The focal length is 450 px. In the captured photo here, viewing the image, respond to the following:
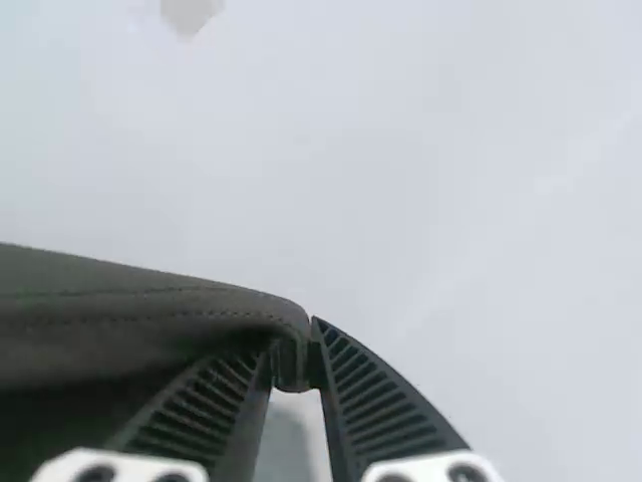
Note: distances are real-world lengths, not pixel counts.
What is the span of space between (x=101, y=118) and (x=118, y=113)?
0.058ft

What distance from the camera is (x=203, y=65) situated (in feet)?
1.554

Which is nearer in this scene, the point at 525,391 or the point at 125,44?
the point at 525,391

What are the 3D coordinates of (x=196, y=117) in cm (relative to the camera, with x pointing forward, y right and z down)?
(47.1, -14.0, -12.9)

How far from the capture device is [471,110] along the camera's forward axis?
0.422 m

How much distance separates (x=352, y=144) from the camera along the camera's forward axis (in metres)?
0.450

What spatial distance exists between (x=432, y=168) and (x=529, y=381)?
0.688 ft

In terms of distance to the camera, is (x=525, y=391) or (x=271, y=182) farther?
(x=271, y=182)

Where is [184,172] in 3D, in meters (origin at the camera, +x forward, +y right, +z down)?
(0.468, -0.152, -0.072)

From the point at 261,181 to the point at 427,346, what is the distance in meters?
0.232

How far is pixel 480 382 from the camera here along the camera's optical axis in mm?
411

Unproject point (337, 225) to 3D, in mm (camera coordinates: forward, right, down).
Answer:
(451, 7, -16)

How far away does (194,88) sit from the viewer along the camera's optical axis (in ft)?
1.550

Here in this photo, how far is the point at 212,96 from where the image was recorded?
1.547ft

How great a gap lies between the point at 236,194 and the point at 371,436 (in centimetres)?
40.4

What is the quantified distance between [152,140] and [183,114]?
4.0 cm

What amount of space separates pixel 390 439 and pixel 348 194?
0.375m

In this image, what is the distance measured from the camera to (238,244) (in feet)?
1.516

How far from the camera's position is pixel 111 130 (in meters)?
0.468

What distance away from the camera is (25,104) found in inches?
18.01

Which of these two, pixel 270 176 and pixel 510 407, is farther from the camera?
pixel 270 176
